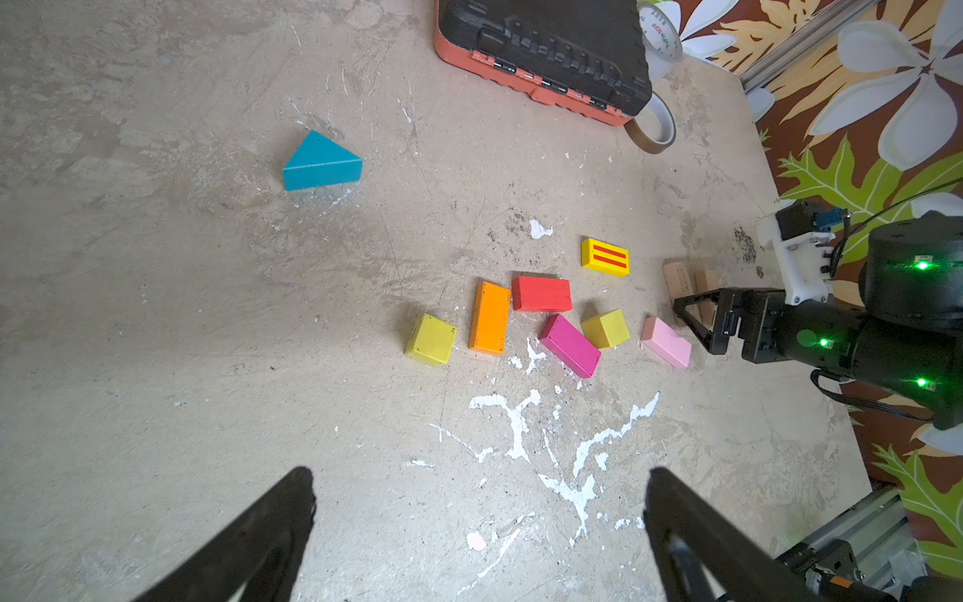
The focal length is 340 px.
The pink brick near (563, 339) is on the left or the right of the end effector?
right
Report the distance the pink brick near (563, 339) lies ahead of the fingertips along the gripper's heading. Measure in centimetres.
21.3 cm
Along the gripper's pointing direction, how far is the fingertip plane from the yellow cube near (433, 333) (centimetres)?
16.0 cm
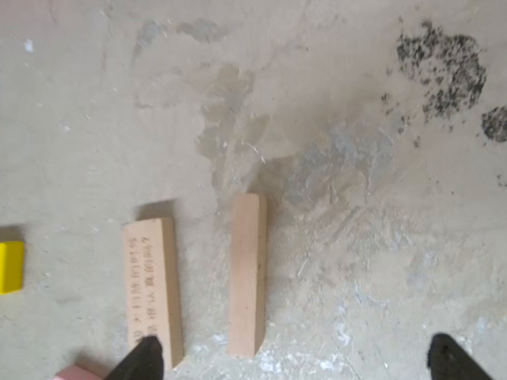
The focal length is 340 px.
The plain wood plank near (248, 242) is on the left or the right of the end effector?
left
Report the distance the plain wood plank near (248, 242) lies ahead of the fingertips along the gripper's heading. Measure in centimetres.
8.3 cm
